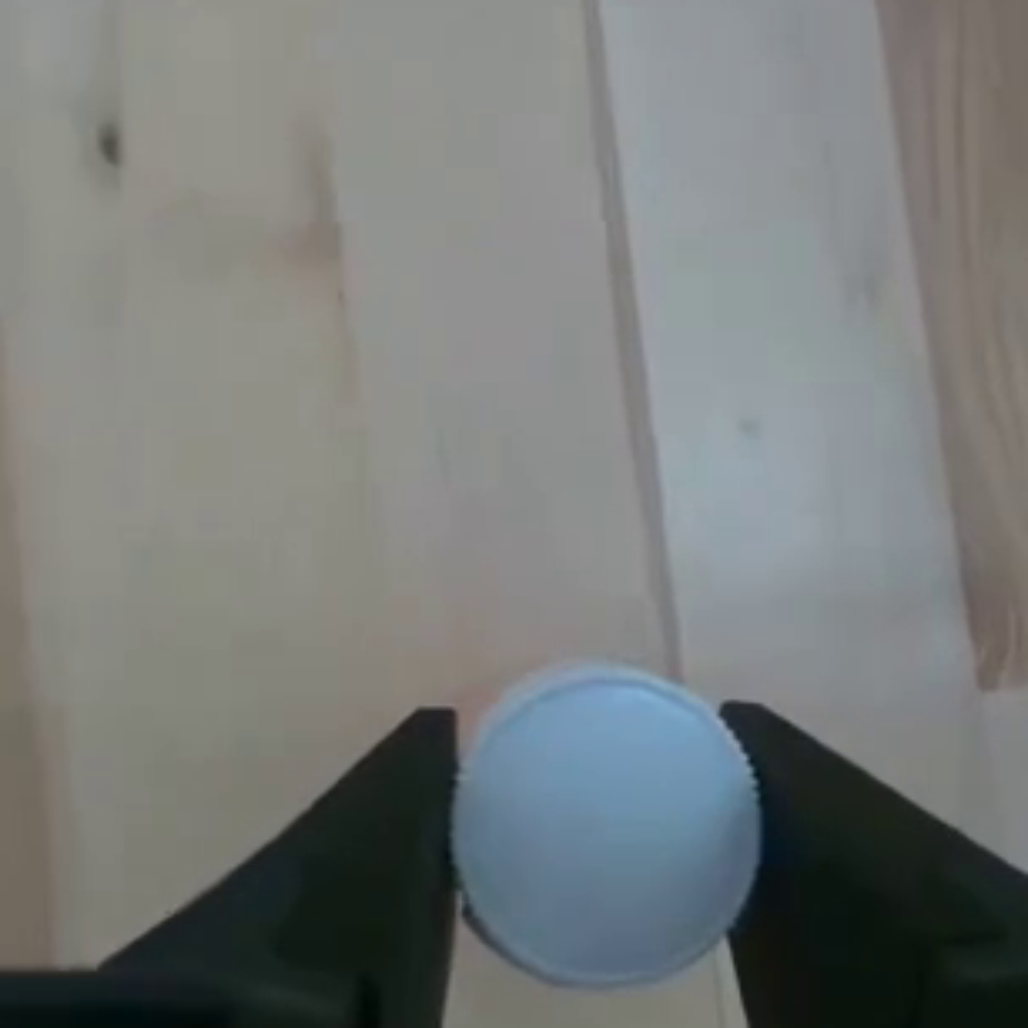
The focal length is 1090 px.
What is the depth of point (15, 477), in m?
0.16
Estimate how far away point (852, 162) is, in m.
0.17
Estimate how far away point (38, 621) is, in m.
0.16
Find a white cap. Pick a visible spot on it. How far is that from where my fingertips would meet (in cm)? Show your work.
Where the fingertips would meet: pixel (557, 747), depth ≈ 10.9 cm
White cap: pixel (604, 801), depth ≈ 9.6 cm
Forward = object depth - fingertip depth = 9.6 - 10.9 = -1.3 cm
Right of the fingertips ≈ 0.3 cm
Down from the fingertips ≈ 0.3 cm
Total distance = √(forward² + right² + down²) = √((-1.3)² + 0.3² + 0.3²) = 1.4 cm
